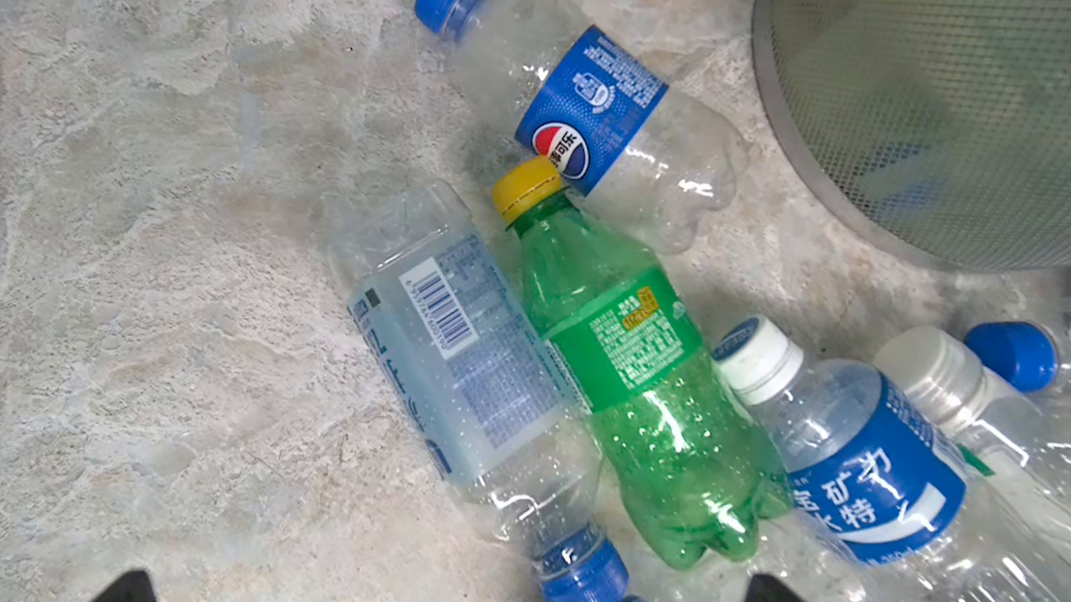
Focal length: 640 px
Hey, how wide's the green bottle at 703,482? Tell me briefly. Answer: 1.9 inches wide.
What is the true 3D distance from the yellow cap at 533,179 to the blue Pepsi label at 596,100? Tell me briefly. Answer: Close to 1.5 inches.
